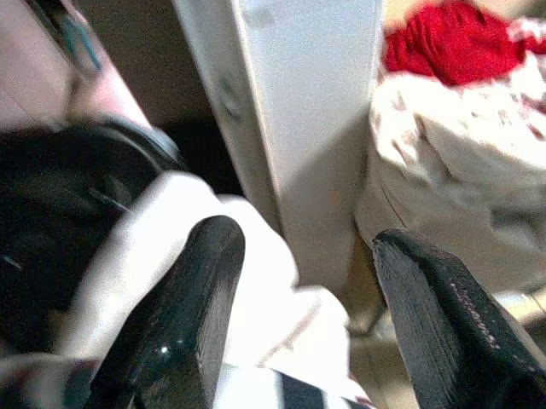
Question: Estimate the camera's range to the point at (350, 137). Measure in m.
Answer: The depth of the point at (350, 137) is 0.455m.

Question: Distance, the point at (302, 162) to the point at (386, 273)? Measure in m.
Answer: Going straight from the point at (302, 162) to the point at (386, 273) covers 0.375m.

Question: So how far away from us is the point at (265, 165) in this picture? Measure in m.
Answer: The camera's distance to the point at (265, 165) comes out to 0.457m.

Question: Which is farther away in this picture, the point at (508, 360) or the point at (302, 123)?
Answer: Of the point at (508, 360) and the point at (302, 123), the one sitting further away is the point at (302, 123).

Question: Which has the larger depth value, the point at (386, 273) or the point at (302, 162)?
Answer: In this photo, of the point at (386, 273) and the point at (302, 162), the more distant one is the point at (302, 162).

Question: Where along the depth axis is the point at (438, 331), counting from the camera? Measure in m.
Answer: The camera's distance to the point at (438, 331) comes out to 0.068m.

